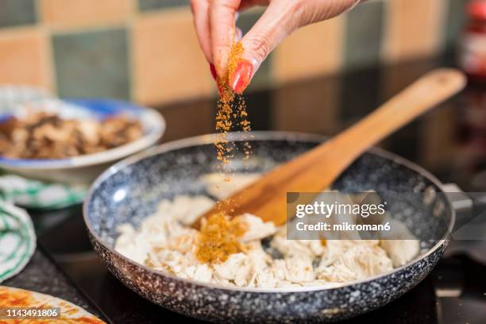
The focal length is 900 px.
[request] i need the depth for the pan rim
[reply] The pan rim sits about 0.748m away.
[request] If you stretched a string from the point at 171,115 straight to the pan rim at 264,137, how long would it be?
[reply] Looks like 0.202m.
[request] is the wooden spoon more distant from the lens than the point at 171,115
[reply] No
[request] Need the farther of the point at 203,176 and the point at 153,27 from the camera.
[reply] It's the point at 153,27.
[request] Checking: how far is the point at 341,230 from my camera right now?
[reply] It's 0.636m away.
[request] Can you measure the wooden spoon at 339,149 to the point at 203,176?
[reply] ~0.119m
